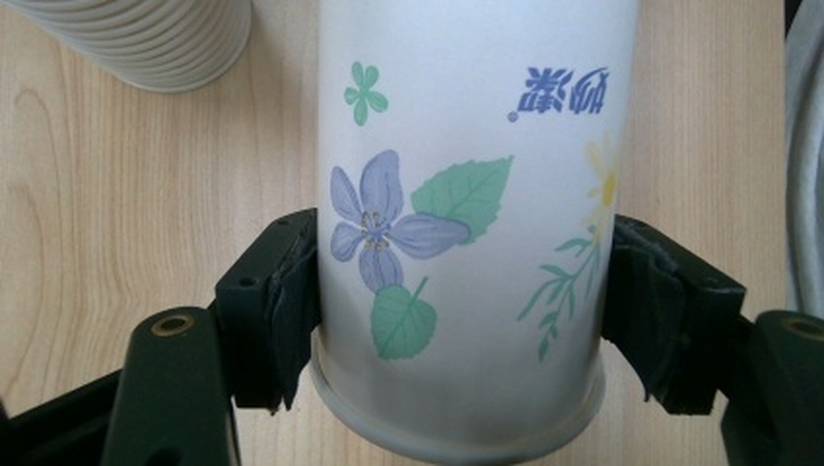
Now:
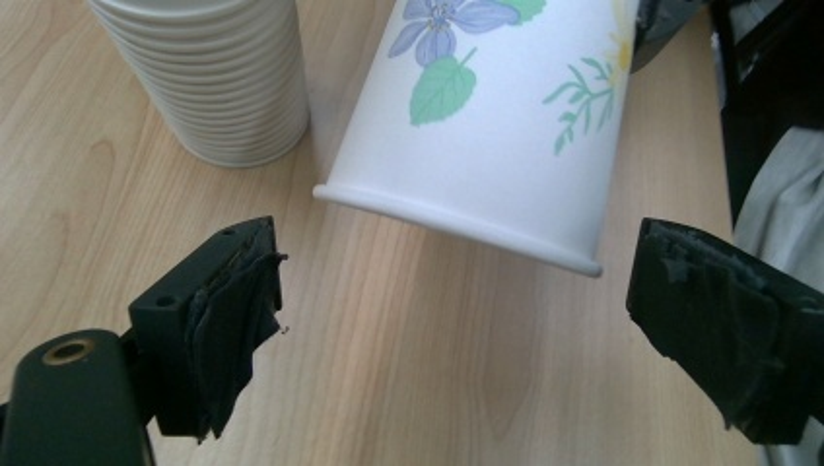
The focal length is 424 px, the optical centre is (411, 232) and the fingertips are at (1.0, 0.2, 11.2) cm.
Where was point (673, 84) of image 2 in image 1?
out of view
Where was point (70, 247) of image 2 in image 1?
[44, 220]
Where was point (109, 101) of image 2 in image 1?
[9, 37]
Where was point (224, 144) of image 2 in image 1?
[166, 70]
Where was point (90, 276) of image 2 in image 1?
[77, 246]
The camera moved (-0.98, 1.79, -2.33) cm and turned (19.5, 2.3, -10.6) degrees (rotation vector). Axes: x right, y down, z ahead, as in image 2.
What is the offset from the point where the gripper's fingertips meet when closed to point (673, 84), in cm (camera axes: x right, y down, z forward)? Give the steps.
Same point in image 1: out of view, so can't triangulate
Depth ≈ 28.3 cm
Right of the camera ≈ 17.7 cm
Down from the camera ≈ -10.0 cm
Offset = (right, down, depth) - fingertips = (17.7, -10.0, 28.3) - (1.0, 0.2, 11.2) = (16.7, -10.2, 17.1) cm
If I closed now, would that point be between the fingertips? no
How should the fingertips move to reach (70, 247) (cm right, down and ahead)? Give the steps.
Same point in image 1: (44, 220)
Lens distortion: small
Corrected for the turn = (44, 220) rotated by (-19.5, -2.3, 10.6) degrees = (0, 295)
Parallax in x = 0 - 70 = -70 px
Pixels from centre = 0 - 411 = -411 px
Depth = (focal length × move right - pixels from centre × move ahead) / parallax = (424 × (-0.98) - (-411) × (-2.33)) / (-70) = (-415.52 - 957.63) / (-70) = -1373.15 / (-70) = 19.6 cm
Right of the camera ≈ -16.0 cm
Down from the camera ≈ 0.7 cm
Offset = (right, down, depth) - fingertips = (-16.0, 0.7, 19.6) - (1.0, 0.2, 11.2) = (-17.0, 0.5, 8.4) cm
If I closed now, would that point be between the fingertips? no
